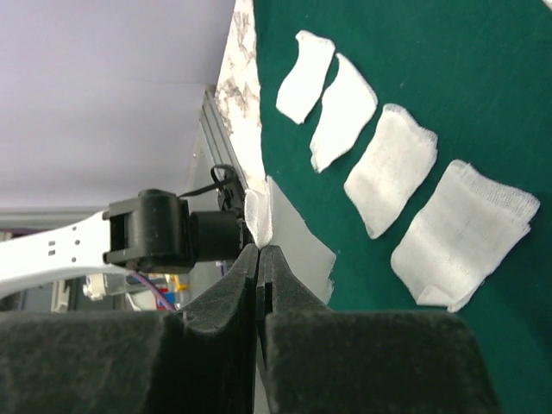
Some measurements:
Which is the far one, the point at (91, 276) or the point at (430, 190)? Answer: point at (91, 276)
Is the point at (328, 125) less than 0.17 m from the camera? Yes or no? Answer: No.
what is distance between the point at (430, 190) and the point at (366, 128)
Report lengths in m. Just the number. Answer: 0.065
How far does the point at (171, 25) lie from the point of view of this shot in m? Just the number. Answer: 0.485
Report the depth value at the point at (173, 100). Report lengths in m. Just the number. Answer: 0.573
